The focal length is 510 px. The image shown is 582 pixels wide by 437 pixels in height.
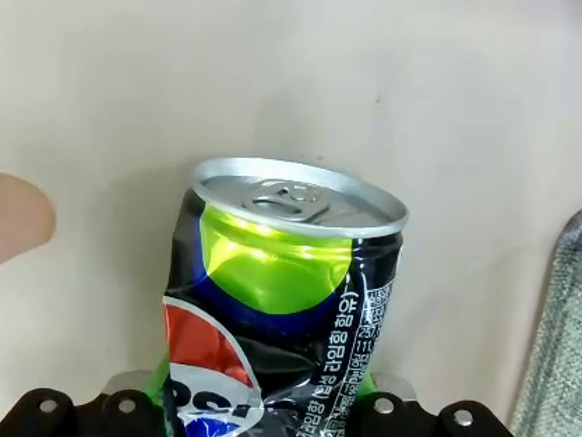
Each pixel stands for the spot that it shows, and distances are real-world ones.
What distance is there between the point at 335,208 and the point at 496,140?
100mm

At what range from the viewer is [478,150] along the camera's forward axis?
18.1cm

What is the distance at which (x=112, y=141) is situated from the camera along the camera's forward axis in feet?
0.476

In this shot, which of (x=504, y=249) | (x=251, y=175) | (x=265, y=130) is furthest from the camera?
(x=504, y=249)

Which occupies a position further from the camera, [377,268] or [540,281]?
[540,281]

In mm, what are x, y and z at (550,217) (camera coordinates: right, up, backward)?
(112, 1, -198)

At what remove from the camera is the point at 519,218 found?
196 mm

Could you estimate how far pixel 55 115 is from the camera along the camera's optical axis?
0.450 feet

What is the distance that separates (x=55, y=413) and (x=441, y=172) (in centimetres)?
14.8

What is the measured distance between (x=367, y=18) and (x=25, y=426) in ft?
0.498

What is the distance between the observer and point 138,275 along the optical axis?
0.525 feet

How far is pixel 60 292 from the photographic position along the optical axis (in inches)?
6.08

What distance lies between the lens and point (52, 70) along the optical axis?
0.133 metres

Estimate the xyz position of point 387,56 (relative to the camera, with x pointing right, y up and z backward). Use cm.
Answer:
(3.3, 5.4, -16.2)

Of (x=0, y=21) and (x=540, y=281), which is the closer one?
(x=0, y=21)

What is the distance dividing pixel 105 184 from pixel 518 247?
163mm

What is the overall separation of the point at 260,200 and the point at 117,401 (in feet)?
0.187

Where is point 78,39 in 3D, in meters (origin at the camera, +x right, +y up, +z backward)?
(-0.061, 0.053, -0.133)

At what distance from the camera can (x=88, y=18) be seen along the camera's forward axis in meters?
0.131

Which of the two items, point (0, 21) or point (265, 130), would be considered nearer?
point (0, 21)

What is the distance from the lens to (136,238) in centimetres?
15.6

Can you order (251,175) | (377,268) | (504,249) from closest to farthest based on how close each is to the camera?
(377,268) < (251,175) < (504,249)

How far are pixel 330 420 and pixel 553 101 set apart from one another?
0.150 meters
